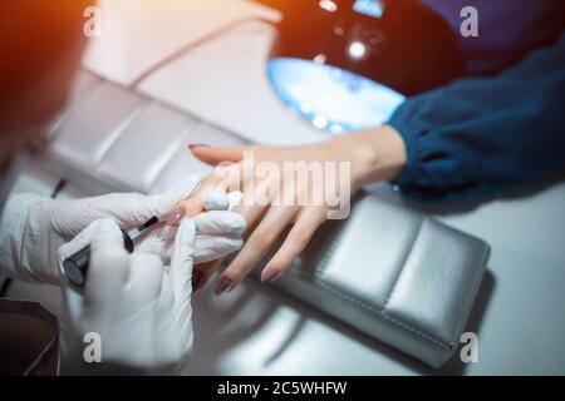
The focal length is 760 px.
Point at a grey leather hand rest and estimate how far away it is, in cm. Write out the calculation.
Pixel: (335, 266)
Opposite edges: (64, 115), (467, 315)
Size in pixels = √((467 − 64)² + (315 − 115)²) = 450 px
True size ≈ 38.1 cm
Depth = focal length × true size / size in pixels = 760 × 38.1 / 450 = 64.3 cm
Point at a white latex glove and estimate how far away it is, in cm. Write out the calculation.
Pixel: (139, 296)
Opposite edges: (62, 371), (232, 212)
Size in pixels = √((232 − 62)² + (371 − 212)²) = 233 px
True size ≈ 16.1 cm
Depth = focal length × true size / size in pixels = 760 × 16.1 / 233 = 52.5 cm
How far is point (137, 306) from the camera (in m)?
0.516
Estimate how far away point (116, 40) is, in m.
0.780
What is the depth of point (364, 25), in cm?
73.8
